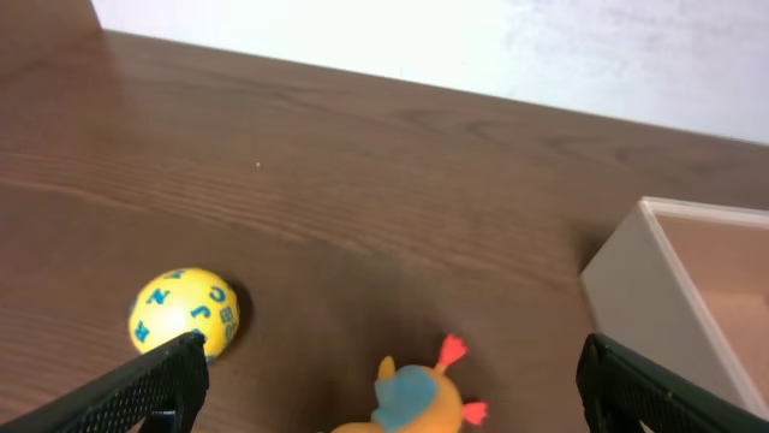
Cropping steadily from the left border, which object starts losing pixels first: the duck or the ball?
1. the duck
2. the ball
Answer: 2
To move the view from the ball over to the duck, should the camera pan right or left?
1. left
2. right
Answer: 2
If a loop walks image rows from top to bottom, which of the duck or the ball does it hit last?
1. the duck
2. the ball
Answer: 1
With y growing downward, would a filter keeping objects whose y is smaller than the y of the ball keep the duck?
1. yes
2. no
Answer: 2
